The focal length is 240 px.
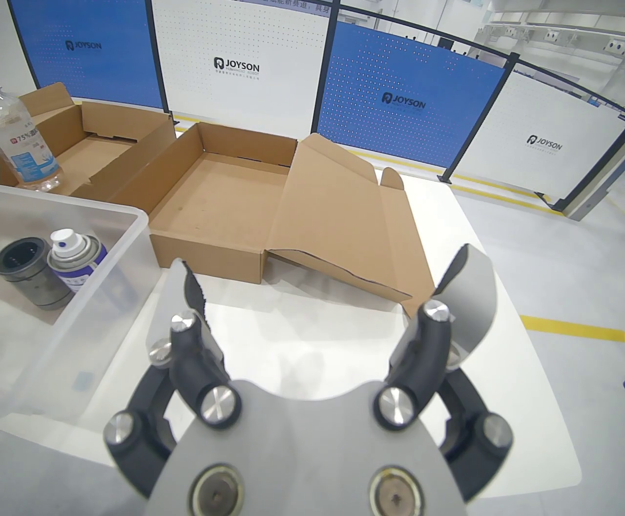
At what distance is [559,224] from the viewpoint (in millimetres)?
2150

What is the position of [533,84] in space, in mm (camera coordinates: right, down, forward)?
(1793, -1331, 1728)

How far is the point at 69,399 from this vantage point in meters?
0.17

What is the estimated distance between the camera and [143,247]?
240 millimetres

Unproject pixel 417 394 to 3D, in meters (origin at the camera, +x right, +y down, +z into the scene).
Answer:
(0.029, 0.040, 0.063)

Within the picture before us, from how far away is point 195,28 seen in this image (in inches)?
70.00

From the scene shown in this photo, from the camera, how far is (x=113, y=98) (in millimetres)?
2236

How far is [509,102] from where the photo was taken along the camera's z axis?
6.089ft

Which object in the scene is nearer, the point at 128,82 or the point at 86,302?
the point at 86,302

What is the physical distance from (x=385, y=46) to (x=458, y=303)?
2.36 meters

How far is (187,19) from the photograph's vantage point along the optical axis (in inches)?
68.27

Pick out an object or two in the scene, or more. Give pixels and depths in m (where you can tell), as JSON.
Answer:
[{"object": "blue spray can", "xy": [75, 261], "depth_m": 0.188}, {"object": "clear bottle", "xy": [24, 152]}, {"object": "clear plastic bin", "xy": [122, 254]}, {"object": "black metal cylinder", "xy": [30, 270]}]

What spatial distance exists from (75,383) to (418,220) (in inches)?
21.16

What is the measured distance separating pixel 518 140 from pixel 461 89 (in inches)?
30.37

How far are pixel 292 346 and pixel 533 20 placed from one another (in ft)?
12.11

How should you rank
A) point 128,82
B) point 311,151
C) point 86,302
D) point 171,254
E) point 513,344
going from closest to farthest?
1. point 86,302
2. point 171,254
3. point 513,344
4. point 311,151
5. point 128,82

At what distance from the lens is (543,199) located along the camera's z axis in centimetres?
245.3

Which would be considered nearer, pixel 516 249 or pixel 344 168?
pixel 344 168
